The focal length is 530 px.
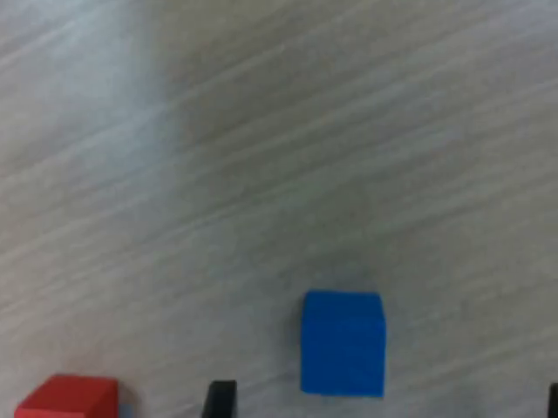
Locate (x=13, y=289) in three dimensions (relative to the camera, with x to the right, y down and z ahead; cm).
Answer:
(-9.8, 2.9, 19.8)

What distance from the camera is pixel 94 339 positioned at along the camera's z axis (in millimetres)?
198

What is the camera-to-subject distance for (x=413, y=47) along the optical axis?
6.55 inches

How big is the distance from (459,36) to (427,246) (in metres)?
0.067

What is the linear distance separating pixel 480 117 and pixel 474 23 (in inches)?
1.10

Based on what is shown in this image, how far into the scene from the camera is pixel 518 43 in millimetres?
163

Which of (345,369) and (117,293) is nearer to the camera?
(345,369)

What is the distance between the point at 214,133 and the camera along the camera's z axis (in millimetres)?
179

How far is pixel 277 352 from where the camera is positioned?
191 millimetres

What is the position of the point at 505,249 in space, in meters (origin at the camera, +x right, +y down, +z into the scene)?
(0.074, 0.013, 0.175)

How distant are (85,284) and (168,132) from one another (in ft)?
0.210

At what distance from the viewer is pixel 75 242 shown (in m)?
0.192

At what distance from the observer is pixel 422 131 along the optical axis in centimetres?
17.1

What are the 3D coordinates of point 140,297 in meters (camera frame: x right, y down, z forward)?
(-0.050, 0.031, 0.193)

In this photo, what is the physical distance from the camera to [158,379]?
19.8 cm

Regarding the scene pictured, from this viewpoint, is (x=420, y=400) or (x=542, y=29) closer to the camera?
(x=542, y=29)

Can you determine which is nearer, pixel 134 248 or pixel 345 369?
pixel 345 369

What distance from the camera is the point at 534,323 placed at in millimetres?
178

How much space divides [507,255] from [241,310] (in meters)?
0.091

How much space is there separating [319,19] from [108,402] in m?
0.150

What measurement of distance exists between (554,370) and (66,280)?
0.566ft
